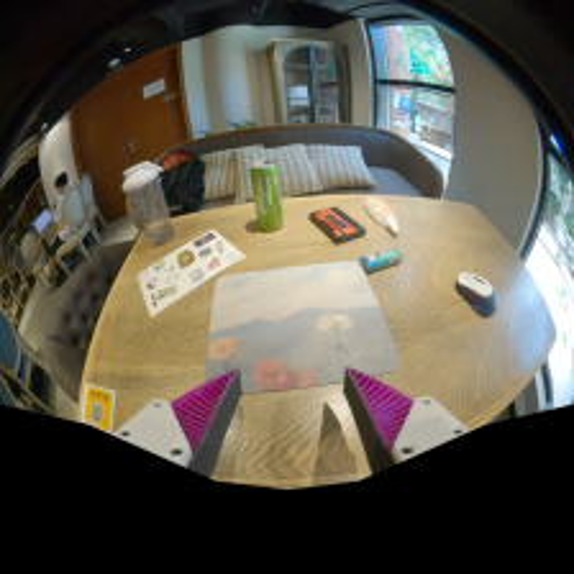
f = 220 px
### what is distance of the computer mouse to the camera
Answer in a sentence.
The image puts the computer mouse at a depth of 29.8 cm.

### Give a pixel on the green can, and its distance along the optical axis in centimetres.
(265,196), 42.3 cm

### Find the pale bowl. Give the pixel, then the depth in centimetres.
I don't see a pale bowl.

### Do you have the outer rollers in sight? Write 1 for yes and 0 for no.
0

